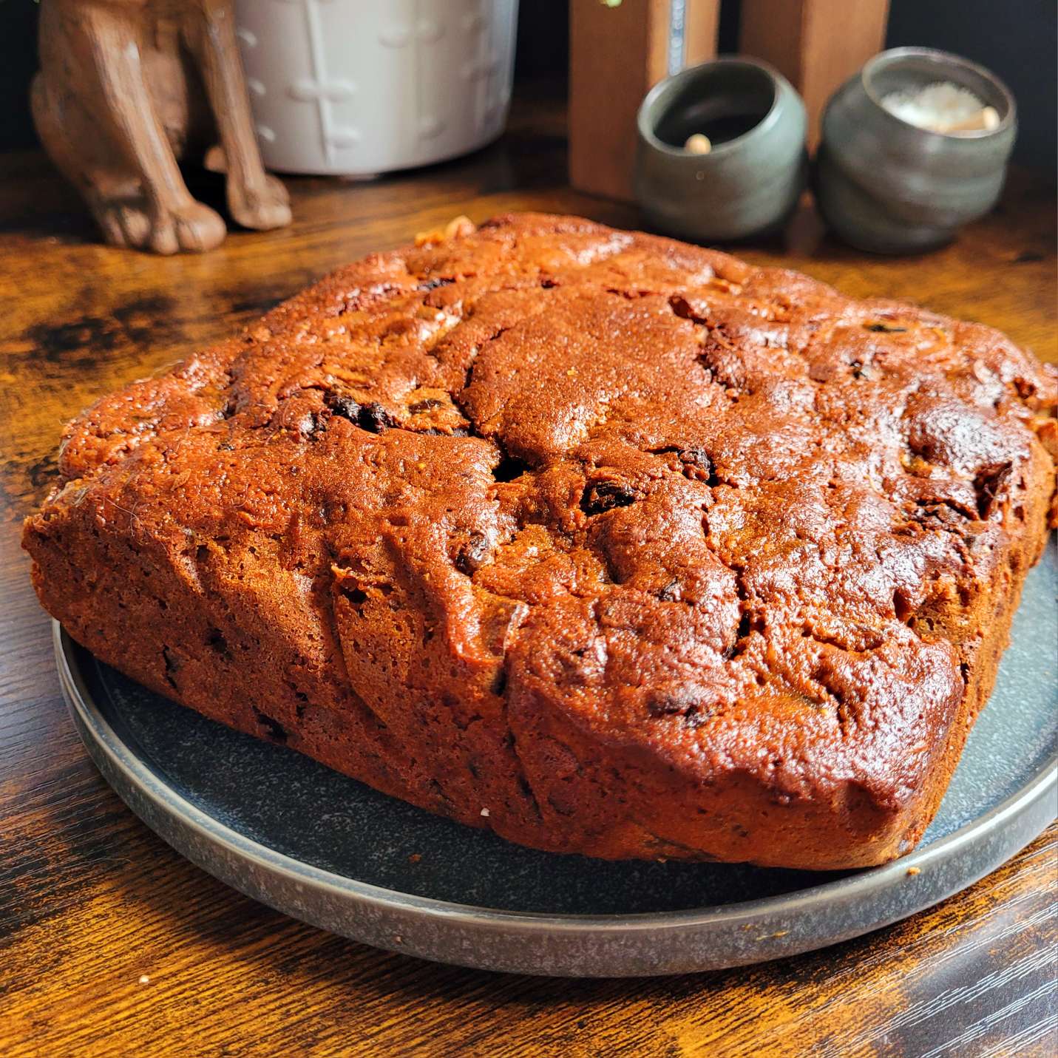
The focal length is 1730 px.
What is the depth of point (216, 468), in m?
0.42
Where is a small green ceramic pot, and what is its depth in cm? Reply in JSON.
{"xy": [907, 157], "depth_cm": 60.8}
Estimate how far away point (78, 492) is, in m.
0.43
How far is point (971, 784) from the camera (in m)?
0.42
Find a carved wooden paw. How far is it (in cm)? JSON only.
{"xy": [159, 225], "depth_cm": 63.9}
